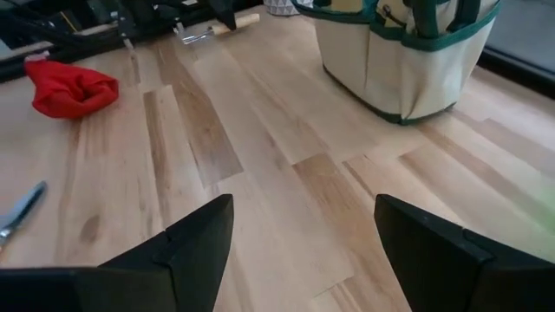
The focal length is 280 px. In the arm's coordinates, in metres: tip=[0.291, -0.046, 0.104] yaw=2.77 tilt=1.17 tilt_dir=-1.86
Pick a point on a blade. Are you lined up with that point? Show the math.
Blade: pixel (10, 220)
Going straight down, the gripper lands at: (330, 306)
Offset right in the picture ≈ -0.299 m
Offset up in the picture ≈ 0.087 m
Picture right, in the arm's axes = (cos(yaw), sin(yaw)) = (cos(2.77), sin(2.77)) = (-0.932, 0.363)
Picture up, in the arm's axes = (-sin(yaw), cos(yaw)) = (-0.363, -0.932)
Move = offset right * picture right + offset up * picture up = -0.299 * (-0.932, 0.363) + 0.087 * (-0.363, -0.932) = (0.247, -0.190) m
Goal = tip + move = (0.291, -0.046) + (0.247, -0.190) = (0.538, -0.236) m
Length of the move = sqrt(0.247^2 + (-0.190)^2) = 0.312 m
Lined up (within 0.02 m)? 0.312 >= 0.02, so no
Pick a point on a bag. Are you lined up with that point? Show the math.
Bag: pixel (401, 46)
Going straight down, the gripper lands at: (330, 306)
Offset right in the picture ≈ 0.084 m
Offset up in the picture ≈ 0.166 m
Picture right, in the arm's axes = (cos(yaw), sin(yaw)) = (cos(2.77), sin(2.77)) = (-0.932, 0.363)
Picture up, in the arm's axes = (-sin(yaw), cos(yaw)) = (-0.363, -0.932)
Move = offset right * picture right + offset up * picture up = 0.084 * (-0.932, 0.363) + 0.166 * (-0.363, -0.932) = (-0.139, -0.124) m
Goal = tip + move = (0.291, -0.046) + (-0.139, -0.124) = (0.152, -0.170) m
Length of the move = sqrt((-0.139)^2 + (-0.124)^2) = 0.186 m
Lined up (within 0.02 m)? 0.186 >= 0.02, so no
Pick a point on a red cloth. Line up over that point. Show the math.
Red cloth: pixel (75, 90)
Going straight down, the gripper lands at: (330, 306)
Offset right in the picture ≈ -0.302 m
Offset up in the picture ≈ 0.263 m
Picture right, in the arm's axes = (cos(yaw), sin(yaw)) = (cos(2.77), sin(2.77)) = (-0.932, 0.363)
Picture up, in the arm's axes = (-sin(yaw), cos(yaw)) = (-0.363, -0.932)
Move = offset right * picture right + offset up * picture up = -0.302 * (-0.932, 0.363) + 0.263 * (-0.363, -0.932) = (0.186, -0.355) m
Goal = tip + move = (0.291, -0.046) + (0.186, -0.355) = (0.477, -0.401) m
Length of the move = sqrt(0.186^2 + (-0.355)^2) = 0.401 m
Lined up to begin with (within 0.02 m)? 0.401 >= 0.02, so no
